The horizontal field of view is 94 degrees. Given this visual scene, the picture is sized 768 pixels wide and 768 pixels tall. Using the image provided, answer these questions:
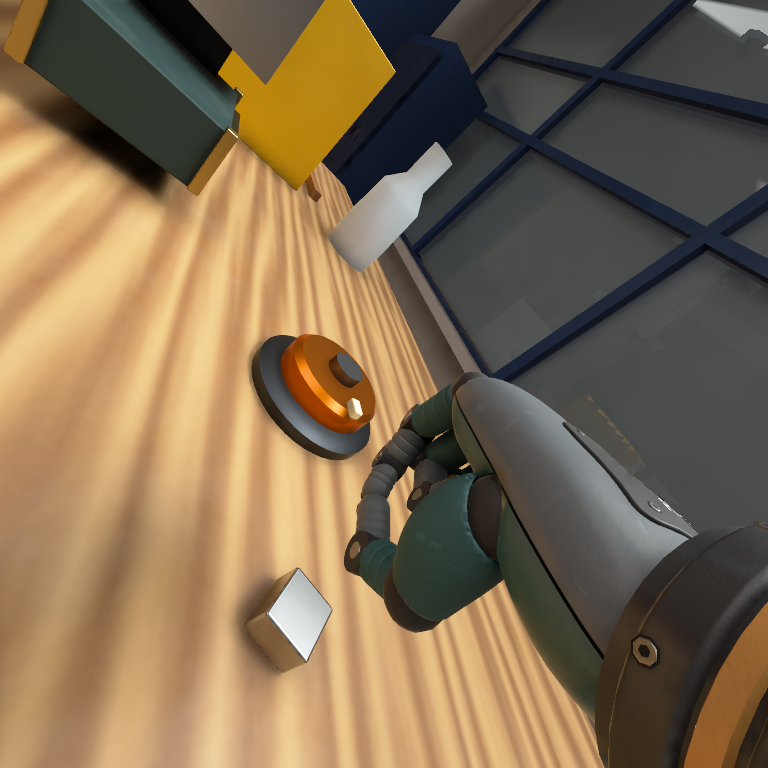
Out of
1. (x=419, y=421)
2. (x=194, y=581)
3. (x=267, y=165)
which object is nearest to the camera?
(x=419, y=421)

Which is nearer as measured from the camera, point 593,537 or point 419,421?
point 593,537

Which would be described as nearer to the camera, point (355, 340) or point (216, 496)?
point (216, 496)

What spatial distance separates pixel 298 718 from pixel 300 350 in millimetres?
255

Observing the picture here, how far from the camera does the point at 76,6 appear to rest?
270 millimetres

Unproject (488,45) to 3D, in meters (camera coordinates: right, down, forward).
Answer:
(1.109, -3.592, 3.786)

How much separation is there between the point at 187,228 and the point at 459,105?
3.28 metres

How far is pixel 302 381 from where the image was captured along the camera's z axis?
0.32 meters

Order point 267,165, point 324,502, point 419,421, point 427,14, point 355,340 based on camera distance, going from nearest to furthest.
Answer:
point 419,421 → point 324,502 → point 355,340 → point 267,165 → point 427,14

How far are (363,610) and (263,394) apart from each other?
188 millimetres

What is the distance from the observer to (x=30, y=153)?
28.1 cm

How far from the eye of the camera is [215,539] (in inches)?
8.30

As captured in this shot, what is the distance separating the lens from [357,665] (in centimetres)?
23.2

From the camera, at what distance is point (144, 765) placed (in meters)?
0.14

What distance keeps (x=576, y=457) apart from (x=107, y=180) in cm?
44.6

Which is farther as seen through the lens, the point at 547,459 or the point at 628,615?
the point at 547,459

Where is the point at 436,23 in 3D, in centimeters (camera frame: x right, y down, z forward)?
(52.3, -359.4, 355.7)

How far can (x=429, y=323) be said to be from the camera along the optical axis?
2.67 meters

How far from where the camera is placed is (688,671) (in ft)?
0.15

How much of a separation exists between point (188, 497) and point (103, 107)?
0.35 metres

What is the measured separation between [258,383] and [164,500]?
0.13 metres

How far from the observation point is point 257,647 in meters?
0.19

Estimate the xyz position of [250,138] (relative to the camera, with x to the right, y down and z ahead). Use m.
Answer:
(-0.283, -0.521, 0.757)
